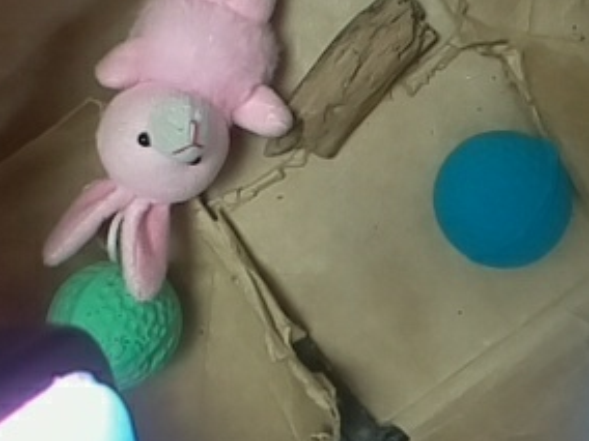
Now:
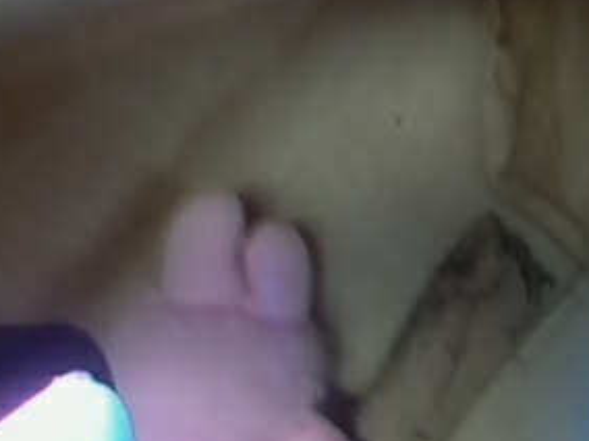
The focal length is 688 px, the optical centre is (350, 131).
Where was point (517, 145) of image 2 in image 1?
out of view
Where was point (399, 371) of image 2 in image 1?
[322, 66]
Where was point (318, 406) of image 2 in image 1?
[268, 82]
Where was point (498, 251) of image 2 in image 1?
[399, 1]
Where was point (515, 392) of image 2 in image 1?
[401, 107]
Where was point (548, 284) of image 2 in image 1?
[432, 33]
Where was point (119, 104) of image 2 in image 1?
out of view
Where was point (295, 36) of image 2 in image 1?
out of view
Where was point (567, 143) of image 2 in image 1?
out of view
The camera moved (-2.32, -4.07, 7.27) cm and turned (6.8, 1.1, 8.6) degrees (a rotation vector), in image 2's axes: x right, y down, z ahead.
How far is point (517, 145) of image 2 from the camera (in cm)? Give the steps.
In image 1: out of view, so can't triangulate
Depth by eye ≈ 13.3 cm
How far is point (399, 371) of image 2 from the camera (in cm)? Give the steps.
In image 1: (322, 66)
Lens distortion: small
Corrected for the turn = (322, 66) rotated by (-6.8, -1.1, -8.6) degrees = (306, 153)
Parallax in y = 153 - 371 = -218 px
Pixels from centre = 153 - 131 = 22 px
Depth = (focal length * move down - pixels from centre * move ahead) / parallax = (688 * (-4.07) - 22 * 7.27) / (-218) = (-2800.16 - 159.94) / (-218) = -2960.1 / (-218) = 13.6 cm
